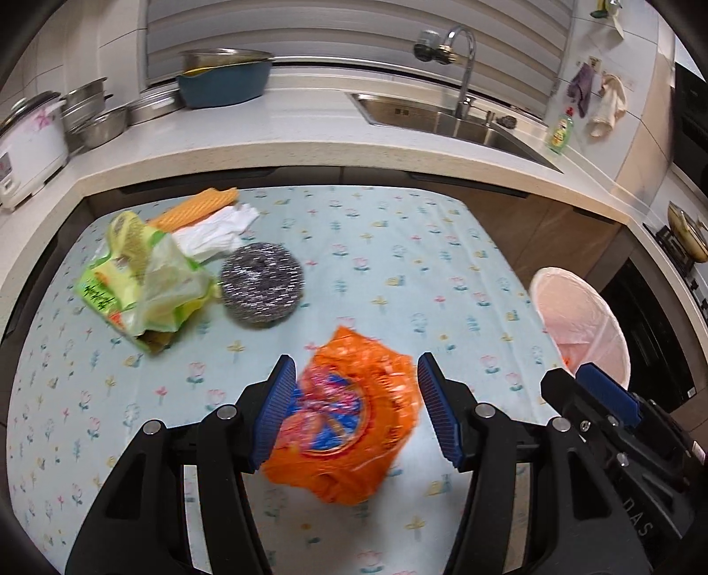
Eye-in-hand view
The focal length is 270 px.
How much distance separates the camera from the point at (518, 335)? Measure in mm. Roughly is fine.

249

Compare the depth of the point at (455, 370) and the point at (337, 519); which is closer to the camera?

point at (337, 519)

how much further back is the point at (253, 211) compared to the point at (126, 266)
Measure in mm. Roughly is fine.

145

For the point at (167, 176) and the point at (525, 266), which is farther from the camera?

point at (525, 266)

